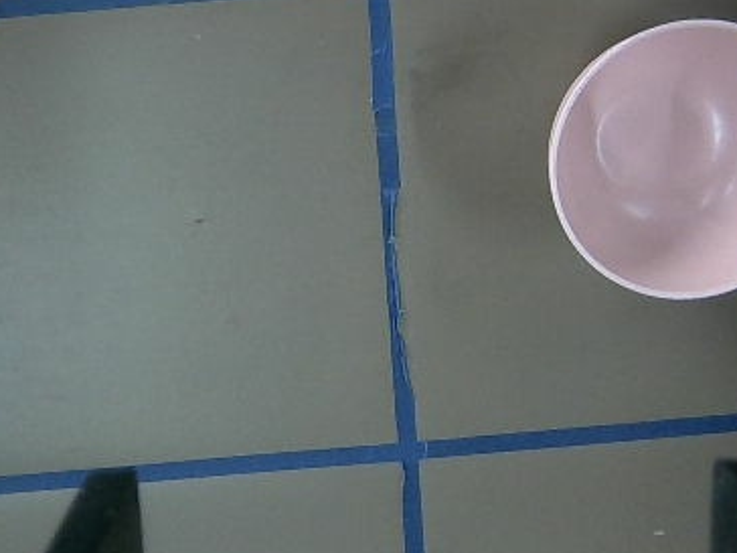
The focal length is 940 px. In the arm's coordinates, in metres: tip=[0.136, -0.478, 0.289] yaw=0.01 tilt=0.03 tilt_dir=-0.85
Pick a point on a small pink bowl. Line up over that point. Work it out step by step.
Small pink bowl: pixel (691, 144)
Going straight down, the gripper lands at: (367, 193)
Error right in the picture: about 0.150 m
Error up in the picture: about 0.019 m
Picture right, in the arm's axes = (cos(yaw), sin(yaw)) = (cos(0.01), sin(0.01)) = (1.000, 0.010)
Picture up, in the arm's axes = (-sin(yaw), cos(yaw)) = (-0.010, 1.000)
Move = error right * picture right + error up * picture up = 0.150 * (1.000, 0.010) + 0.019 * (-0.010, 1.000) = (0.150, 0.021) m
Target = tip + move = (0.136, -0.478) + (0.150, 0.021) = (0.286, -0.457) m
Distance to move = sqrt(0.150^2 + 0.021^2) = 0.151 m
Lined up before the move (within 0.02 m)? 0.151 >= 0.02, so no
